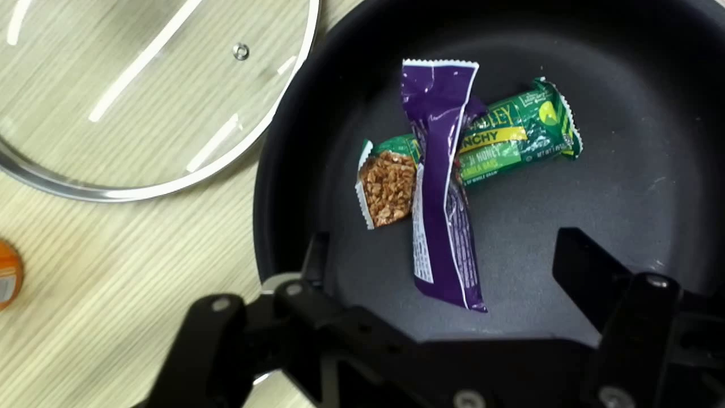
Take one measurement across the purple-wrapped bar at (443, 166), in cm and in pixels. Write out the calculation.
True span ≈ 13.7 cm
Opposite edges: (443, 60), (444, 301)
Span in the image = √((444 − 443)² + (301 − 60)²) = 241 px
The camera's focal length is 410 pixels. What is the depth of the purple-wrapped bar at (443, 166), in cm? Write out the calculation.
Distance = focal length × true span ÷ span in the image = 410 × 13.7 ÷ 241 = 23.3 cm
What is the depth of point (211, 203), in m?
0.280
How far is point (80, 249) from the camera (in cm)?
28.6
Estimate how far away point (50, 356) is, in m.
0.289
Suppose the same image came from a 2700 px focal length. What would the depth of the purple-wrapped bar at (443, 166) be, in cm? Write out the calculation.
Distance = focal length × true span ÷ span in the image = 2700 × 13.7 ÷ 241 = 153.5 cm
